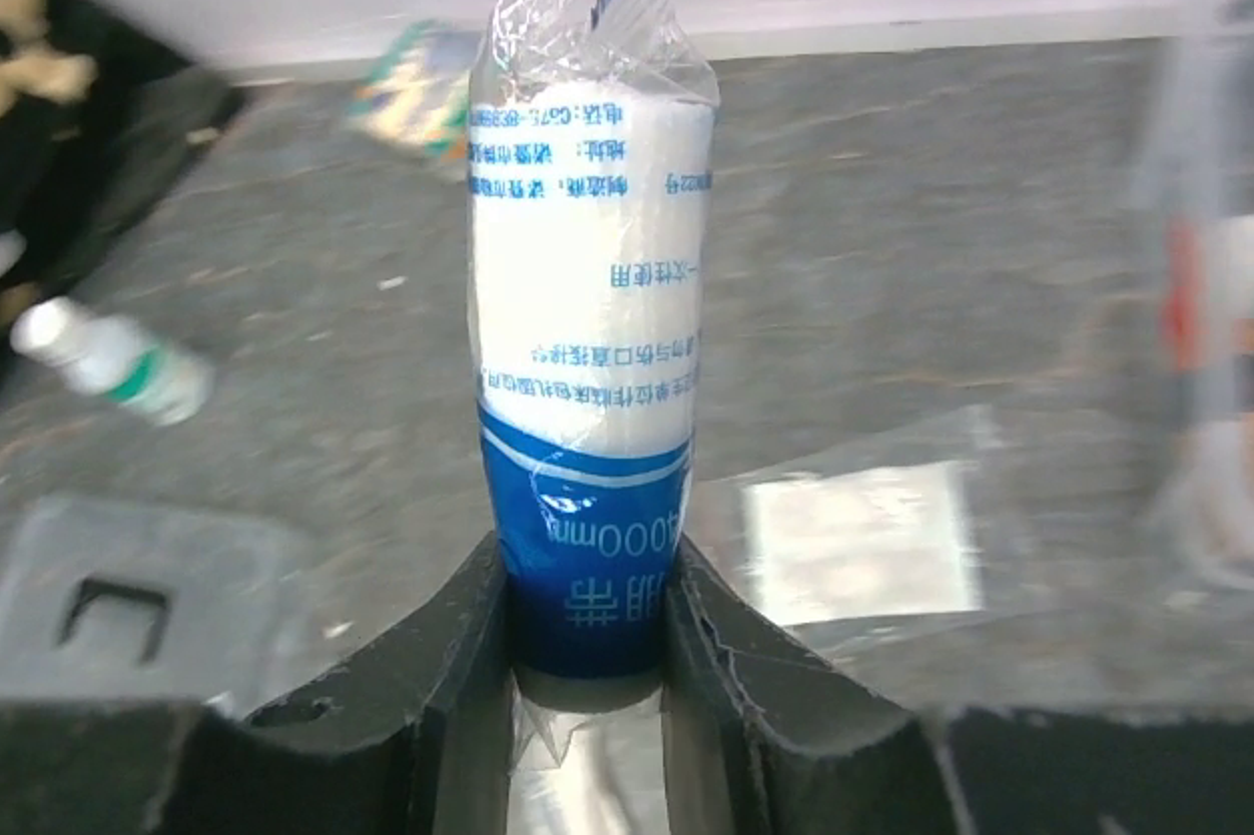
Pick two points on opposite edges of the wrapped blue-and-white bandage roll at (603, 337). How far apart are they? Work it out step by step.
Actual span ~ 2.9 cm
Endpoints: (472, 330), (698, 343)
Span in the image = sqrt((698 - 472)**2 + (343 - 330)**2) = 226 px
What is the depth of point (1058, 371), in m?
0.367
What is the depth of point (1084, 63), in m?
0.406
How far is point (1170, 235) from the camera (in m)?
0.368
